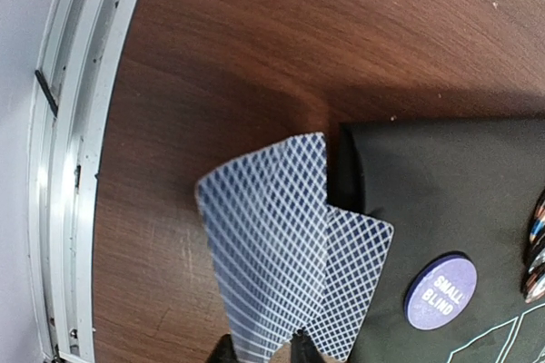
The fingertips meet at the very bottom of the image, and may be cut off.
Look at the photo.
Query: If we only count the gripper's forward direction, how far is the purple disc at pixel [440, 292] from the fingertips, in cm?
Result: 4 cm
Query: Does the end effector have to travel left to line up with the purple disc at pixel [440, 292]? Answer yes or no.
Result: no
